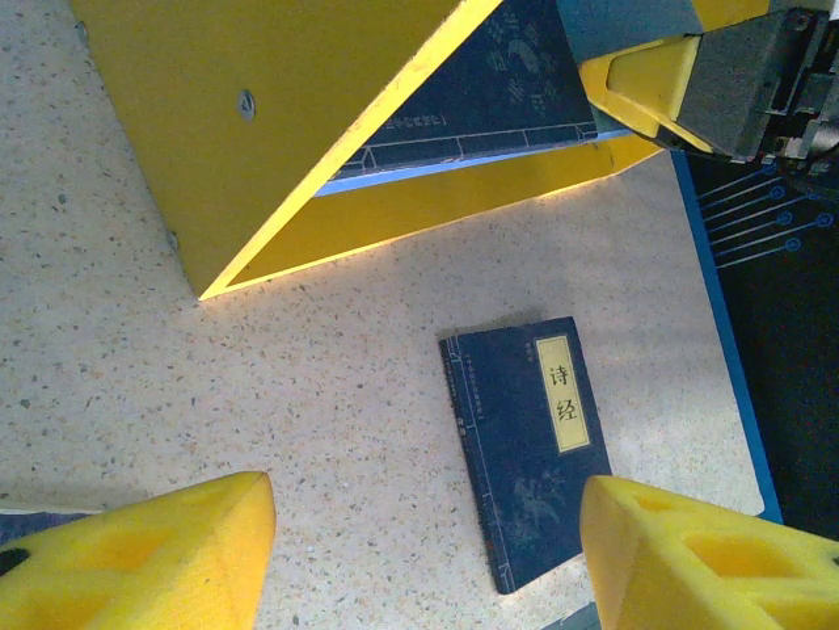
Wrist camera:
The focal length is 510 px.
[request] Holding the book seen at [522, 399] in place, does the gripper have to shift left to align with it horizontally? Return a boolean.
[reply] false
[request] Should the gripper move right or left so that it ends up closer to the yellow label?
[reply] right
